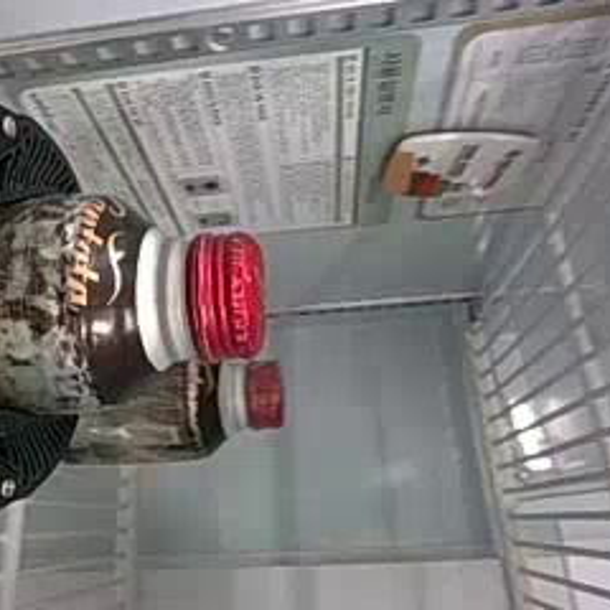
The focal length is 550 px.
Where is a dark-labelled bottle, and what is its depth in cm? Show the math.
Position in the image: (19, 308)
Opposite edges: (30, 202), (30, 410)
Apparent span = 410 - 202 = 208 px
Real span ~ 5.4 cm
Distance = focal length * real span / apparent span = 550 * 5.4 / 208 = 14.3 cm
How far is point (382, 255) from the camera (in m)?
0.363
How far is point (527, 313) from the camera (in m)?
0.335
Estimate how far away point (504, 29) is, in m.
0.199
